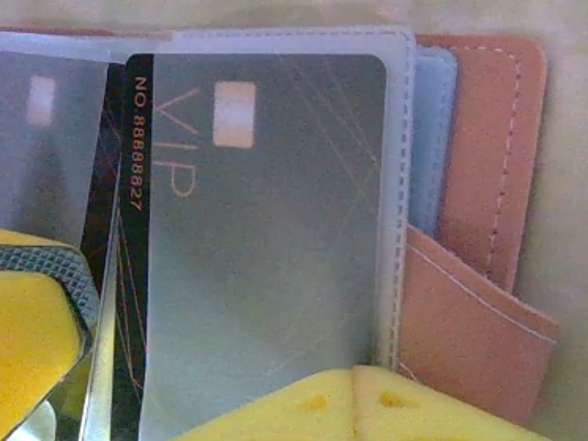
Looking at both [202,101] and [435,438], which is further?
[202,101]

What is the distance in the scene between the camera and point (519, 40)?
0.091 meters

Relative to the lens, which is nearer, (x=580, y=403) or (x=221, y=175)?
(x=580, y=403)

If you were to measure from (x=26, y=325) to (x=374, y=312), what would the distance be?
0.169 feet

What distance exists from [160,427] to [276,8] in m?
0.083

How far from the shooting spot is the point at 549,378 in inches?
3.49

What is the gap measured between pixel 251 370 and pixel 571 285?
5.3 centimetres

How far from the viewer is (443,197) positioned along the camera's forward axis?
0.322ft

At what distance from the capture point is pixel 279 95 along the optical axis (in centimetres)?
10.0

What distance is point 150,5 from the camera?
14.2 cm

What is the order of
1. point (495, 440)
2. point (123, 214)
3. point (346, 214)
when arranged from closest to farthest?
point (495, 440), point (346, 214), point (123, 214)

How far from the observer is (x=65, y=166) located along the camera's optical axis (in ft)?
0.445

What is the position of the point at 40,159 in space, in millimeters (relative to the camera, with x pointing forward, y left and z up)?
(142, 57, 14)

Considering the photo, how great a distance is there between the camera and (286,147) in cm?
10.0

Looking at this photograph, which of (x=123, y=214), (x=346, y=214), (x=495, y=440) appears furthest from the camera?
(x=123, y=214)

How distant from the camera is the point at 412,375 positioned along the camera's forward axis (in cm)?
9.3

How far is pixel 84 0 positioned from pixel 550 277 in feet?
0.430

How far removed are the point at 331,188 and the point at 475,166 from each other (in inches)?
0.90

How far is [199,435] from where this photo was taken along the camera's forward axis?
0.075 m

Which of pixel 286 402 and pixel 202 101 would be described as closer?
pixel 286 402

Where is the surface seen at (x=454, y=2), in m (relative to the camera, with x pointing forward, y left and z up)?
(0.098, -0.027, 0.036)

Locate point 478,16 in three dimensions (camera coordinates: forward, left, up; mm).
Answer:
(95, -30, 33)

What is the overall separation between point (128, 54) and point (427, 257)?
0.074 metres
